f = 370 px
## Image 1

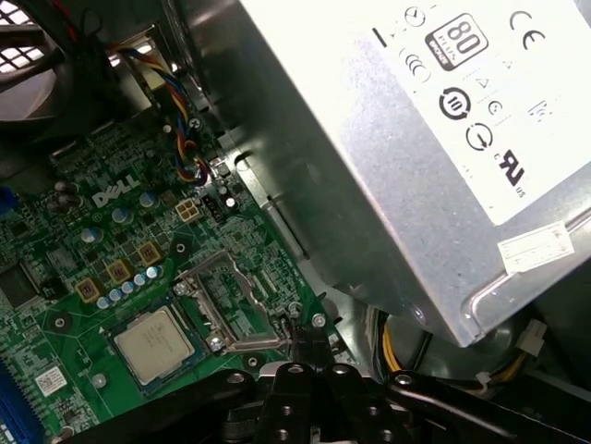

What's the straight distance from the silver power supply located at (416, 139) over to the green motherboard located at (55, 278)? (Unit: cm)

20.3

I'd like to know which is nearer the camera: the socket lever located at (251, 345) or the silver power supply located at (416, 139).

silver power supply

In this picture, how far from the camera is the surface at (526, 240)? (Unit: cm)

7.3

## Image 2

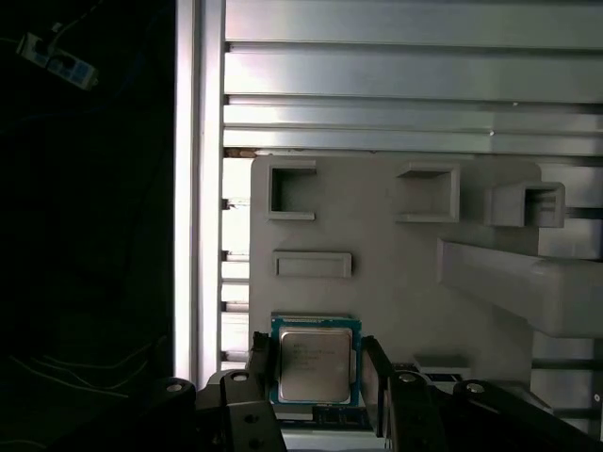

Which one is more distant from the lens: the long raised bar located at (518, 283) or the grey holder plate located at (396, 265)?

grey holder plate

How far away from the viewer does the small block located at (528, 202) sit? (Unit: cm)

26.4

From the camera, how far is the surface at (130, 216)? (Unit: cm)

111.9

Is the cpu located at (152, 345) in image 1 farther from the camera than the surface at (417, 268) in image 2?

No

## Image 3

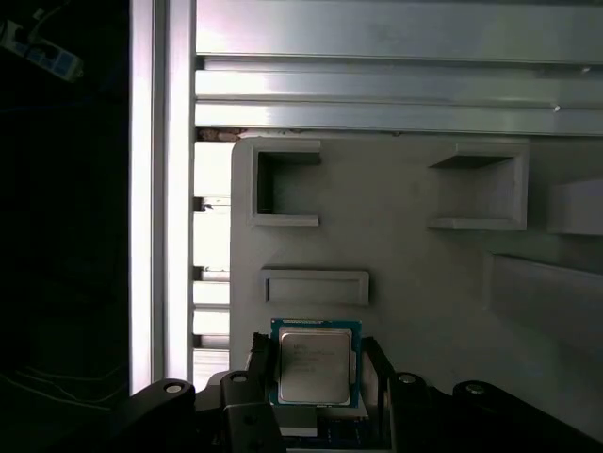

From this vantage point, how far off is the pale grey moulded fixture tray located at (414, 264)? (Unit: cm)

20.6

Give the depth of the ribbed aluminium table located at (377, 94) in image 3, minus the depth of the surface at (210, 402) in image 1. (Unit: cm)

11.7

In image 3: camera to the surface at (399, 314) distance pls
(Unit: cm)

20.8

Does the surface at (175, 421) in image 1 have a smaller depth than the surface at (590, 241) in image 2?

Yes

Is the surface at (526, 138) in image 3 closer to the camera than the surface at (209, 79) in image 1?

No

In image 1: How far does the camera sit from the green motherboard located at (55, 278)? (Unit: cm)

19.7

